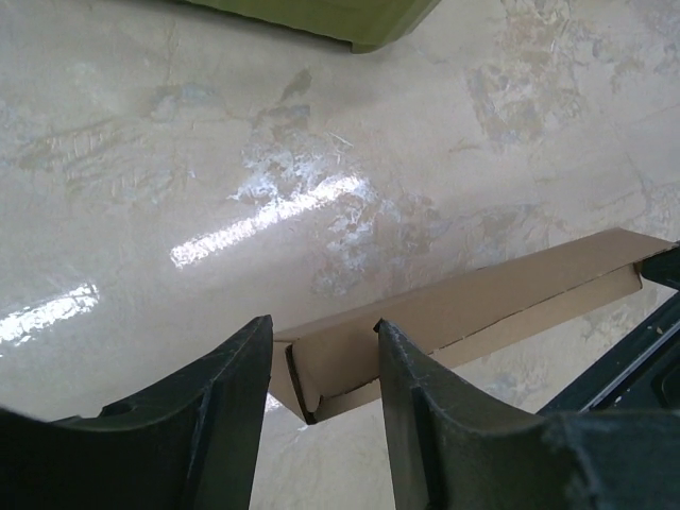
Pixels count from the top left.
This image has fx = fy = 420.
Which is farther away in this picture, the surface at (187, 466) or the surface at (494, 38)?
surface at (494, 38)
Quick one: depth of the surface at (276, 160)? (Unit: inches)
11.8
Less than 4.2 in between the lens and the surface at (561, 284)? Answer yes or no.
no
